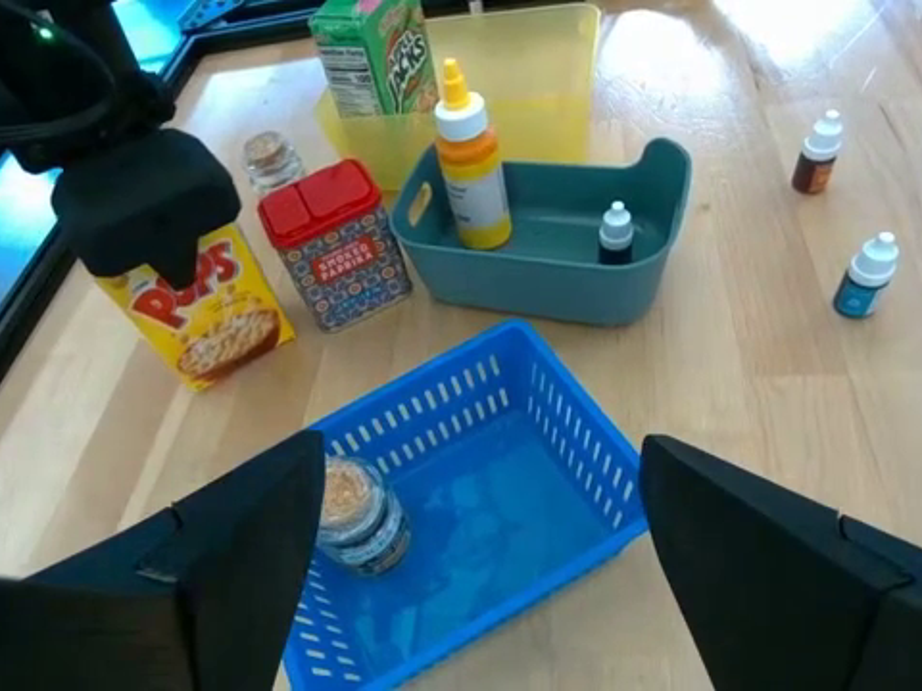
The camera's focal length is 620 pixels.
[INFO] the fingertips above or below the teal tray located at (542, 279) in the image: below
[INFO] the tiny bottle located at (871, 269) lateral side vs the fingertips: right
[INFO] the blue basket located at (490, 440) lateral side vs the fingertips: right
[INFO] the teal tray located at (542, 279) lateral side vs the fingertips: right
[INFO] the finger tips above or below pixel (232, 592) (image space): above
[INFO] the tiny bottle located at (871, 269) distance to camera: 293 millimeters
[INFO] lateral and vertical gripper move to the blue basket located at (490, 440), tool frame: right: 24 millimeters / down: 96 millimeters
